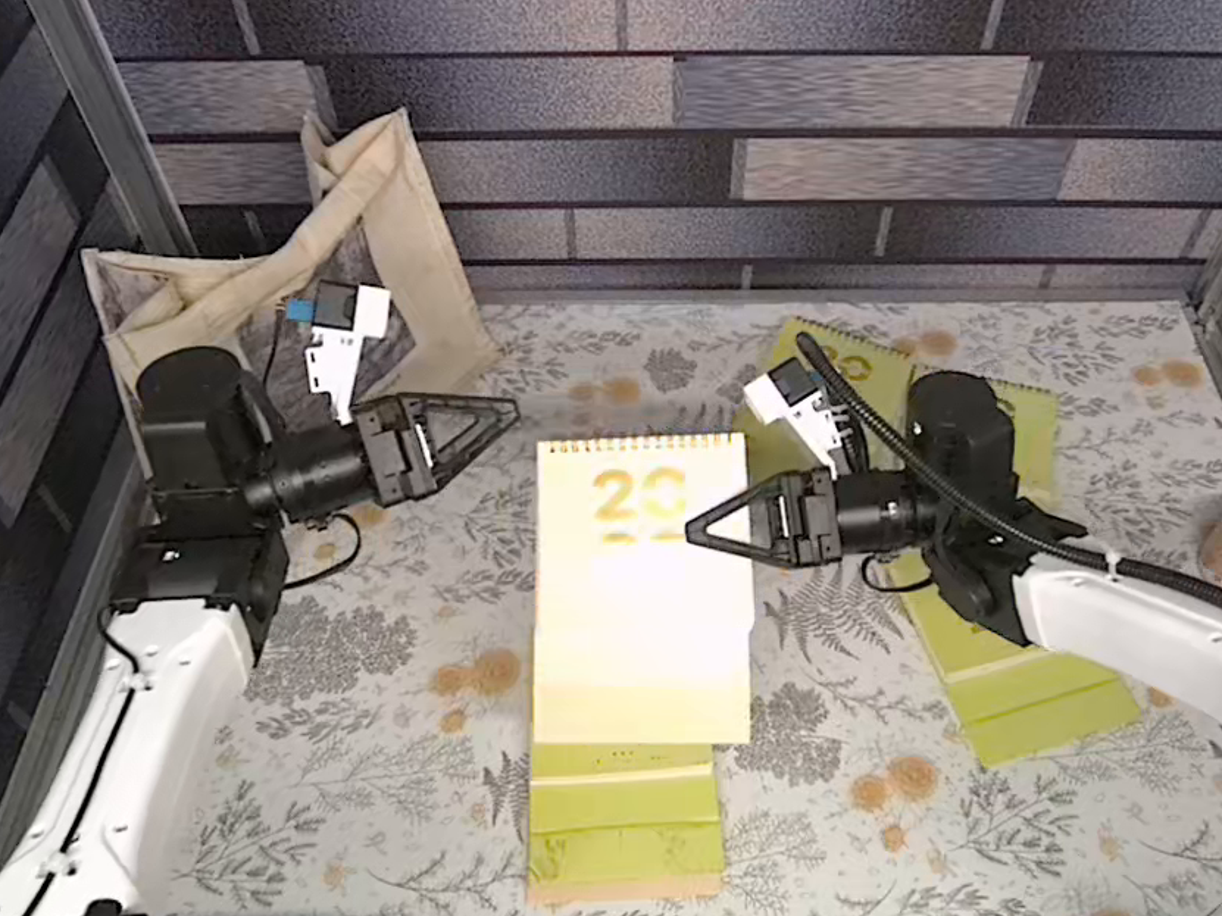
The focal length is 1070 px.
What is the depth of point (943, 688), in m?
0.934
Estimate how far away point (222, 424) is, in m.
0.604
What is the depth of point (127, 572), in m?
0.581
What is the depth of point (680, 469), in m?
0.764
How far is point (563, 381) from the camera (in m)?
1.159
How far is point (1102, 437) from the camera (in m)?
1.110
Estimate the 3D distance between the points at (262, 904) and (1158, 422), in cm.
96.1
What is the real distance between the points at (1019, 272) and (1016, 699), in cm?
55.0
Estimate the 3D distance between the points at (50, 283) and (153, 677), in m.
0.615
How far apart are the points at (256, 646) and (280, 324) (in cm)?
20.7
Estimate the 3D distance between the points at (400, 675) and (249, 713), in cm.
13.1
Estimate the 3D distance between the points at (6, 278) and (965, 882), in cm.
93.6
